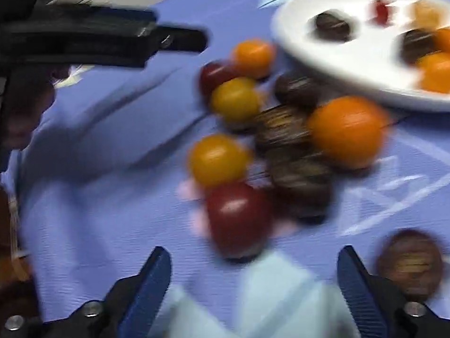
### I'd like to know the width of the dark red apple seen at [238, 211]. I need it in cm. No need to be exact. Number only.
3

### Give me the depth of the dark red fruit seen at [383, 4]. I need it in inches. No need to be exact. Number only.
10

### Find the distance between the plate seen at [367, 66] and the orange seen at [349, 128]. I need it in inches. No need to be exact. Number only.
5

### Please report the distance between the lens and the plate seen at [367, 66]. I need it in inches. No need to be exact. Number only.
9

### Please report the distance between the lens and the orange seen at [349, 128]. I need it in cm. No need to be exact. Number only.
15

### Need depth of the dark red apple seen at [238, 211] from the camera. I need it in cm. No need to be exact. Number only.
13

